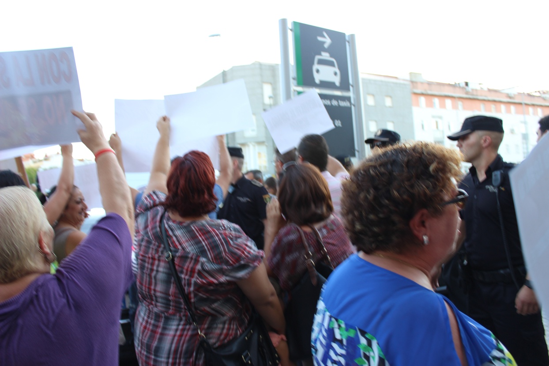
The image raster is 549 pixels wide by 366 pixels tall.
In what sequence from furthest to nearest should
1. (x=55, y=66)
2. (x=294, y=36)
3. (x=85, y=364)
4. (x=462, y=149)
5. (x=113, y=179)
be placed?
(x=294, y=36)
(x=462, y=149)
(x=55, y=66)
(x=113, y=179)
(x=85, y=364)

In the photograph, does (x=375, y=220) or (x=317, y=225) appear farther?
(x=317, y=225)

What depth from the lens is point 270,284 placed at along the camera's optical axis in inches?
84.7

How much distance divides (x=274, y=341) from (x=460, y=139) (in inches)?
85.5

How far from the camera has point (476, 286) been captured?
10.0 feet

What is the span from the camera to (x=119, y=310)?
4.81ft

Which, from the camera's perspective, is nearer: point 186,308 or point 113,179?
point 113,179

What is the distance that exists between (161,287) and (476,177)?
2.49 m

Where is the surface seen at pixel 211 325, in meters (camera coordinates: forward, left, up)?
(2.03, 0.32, -0.73)

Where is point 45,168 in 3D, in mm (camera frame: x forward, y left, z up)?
(3967, 2294, 146)

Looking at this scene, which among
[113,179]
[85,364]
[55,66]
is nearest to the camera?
[85,364]

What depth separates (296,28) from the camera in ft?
17.0

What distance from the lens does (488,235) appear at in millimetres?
2924

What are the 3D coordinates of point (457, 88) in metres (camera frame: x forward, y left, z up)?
(55.44, -25.69, 13.17)

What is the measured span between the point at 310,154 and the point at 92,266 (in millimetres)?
2326

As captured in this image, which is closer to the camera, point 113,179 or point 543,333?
point 113,179

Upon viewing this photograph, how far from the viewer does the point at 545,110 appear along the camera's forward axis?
1837 inches

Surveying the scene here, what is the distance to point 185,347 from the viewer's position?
1.98 meters

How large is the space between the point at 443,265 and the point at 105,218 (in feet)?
9.58

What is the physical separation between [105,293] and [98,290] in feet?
0.10

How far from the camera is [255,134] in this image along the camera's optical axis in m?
36.4

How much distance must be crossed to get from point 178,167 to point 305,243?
833 mm

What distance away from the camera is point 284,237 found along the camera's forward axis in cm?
236
